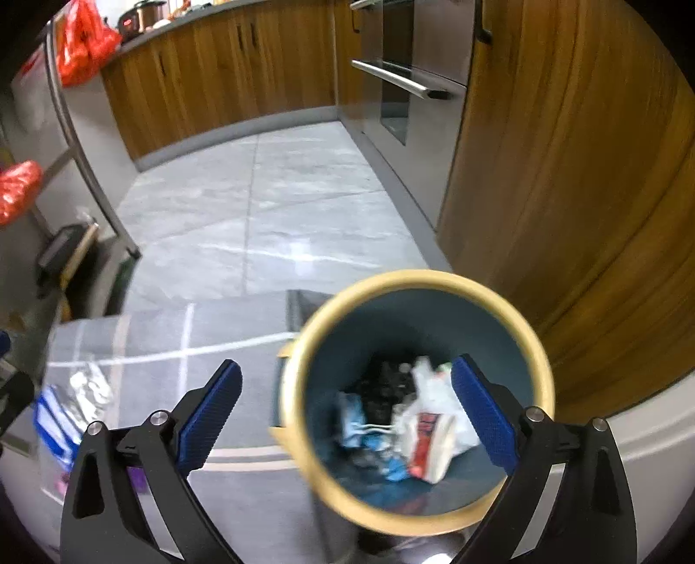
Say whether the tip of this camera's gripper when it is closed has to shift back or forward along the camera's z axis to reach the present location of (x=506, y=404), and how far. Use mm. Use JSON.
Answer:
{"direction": "back", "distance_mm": 59}

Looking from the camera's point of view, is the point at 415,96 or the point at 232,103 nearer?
the point at 415,96

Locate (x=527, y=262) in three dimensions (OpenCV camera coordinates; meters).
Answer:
(0.228, -0.031, 0.284)

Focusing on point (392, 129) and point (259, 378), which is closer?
point (259, 378)

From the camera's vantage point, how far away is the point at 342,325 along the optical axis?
0.884ft

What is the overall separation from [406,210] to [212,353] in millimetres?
592

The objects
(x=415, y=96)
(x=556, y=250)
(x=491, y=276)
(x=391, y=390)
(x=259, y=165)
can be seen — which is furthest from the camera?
(x=259, y=165)

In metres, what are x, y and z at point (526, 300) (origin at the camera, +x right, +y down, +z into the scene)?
(0.236, 0.018, 0.298)

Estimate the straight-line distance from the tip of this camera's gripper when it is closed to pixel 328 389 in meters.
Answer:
0.205

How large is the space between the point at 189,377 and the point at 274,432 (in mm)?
127

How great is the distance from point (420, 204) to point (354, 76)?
0.654 meters

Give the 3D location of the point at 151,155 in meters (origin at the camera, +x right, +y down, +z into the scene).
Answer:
(-1.113, -0.742, 1.067)

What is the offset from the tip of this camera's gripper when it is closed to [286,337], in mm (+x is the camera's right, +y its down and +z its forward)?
(-67, 17, 144)

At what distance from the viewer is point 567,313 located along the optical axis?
0.736 feet

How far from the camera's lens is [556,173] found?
200 mm

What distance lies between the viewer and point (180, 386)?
0.239 meters

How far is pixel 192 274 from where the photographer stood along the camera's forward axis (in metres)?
0.637

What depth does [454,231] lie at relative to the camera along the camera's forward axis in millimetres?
454

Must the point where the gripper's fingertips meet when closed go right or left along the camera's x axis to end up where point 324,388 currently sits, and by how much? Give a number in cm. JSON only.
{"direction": "left", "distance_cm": 2.9}

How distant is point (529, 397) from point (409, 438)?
16.1 cm

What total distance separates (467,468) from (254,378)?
10.71 inches

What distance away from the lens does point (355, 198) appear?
0.803m

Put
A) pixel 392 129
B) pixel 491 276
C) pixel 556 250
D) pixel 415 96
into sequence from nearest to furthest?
pixel 556 250
pixel 491 276
pixel 415 96
pixel 392 129

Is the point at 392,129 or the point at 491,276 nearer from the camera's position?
the point at 491,276

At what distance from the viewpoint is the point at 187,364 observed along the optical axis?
0.255 meters

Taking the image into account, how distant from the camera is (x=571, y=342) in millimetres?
220

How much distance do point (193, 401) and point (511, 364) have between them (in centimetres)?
29.9
